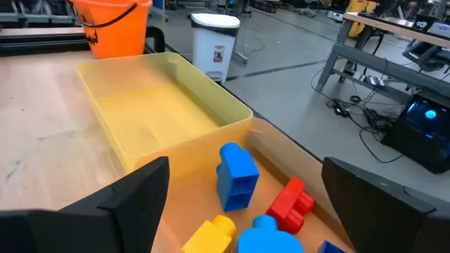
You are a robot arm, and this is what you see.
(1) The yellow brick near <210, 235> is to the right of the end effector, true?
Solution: no
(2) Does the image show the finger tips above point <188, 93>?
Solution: no
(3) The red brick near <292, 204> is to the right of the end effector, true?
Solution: yes
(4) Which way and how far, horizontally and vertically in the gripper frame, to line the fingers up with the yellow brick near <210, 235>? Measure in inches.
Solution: left 1.0 in, then down 4.6 in
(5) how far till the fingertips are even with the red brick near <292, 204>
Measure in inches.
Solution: approx. 4.6 in
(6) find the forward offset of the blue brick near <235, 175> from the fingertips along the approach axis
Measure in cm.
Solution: approx. 11.1 cm
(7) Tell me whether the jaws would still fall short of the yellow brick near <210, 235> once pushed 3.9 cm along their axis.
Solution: yes
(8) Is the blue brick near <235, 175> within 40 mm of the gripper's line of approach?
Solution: no
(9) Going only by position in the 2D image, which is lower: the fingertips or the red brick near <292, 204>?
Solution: the red brick near <292, 204>
